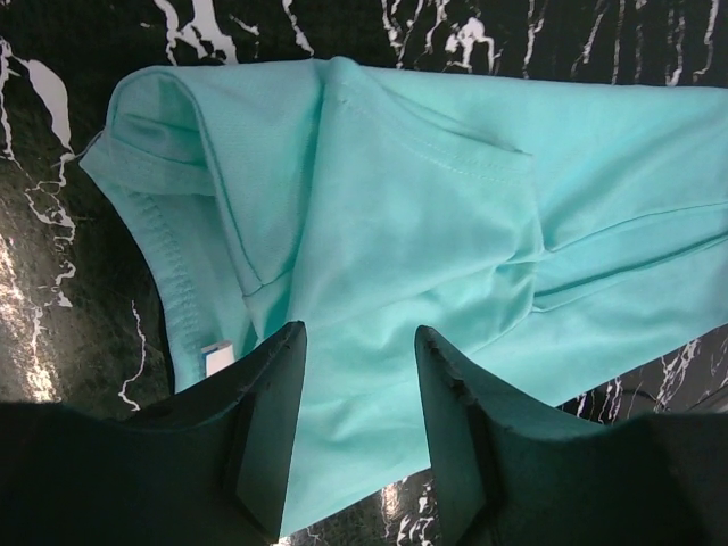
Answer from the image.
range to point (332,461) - 24 centimeters
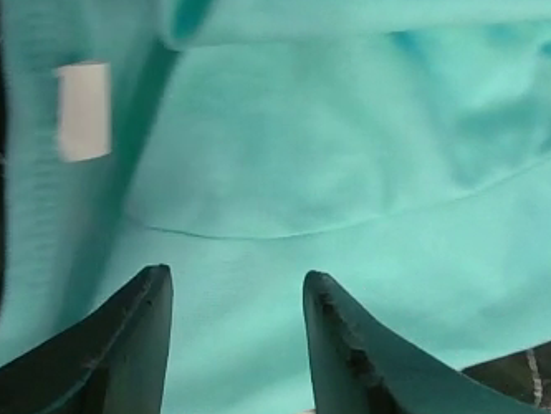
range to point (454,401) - 8 centimeters
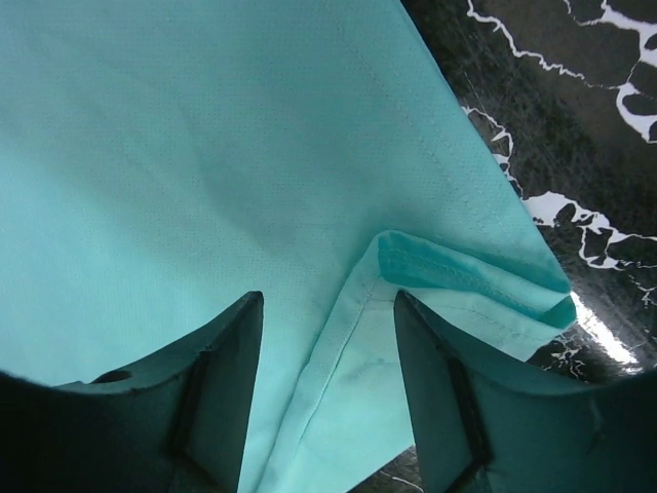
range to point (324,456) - 23 centimeters
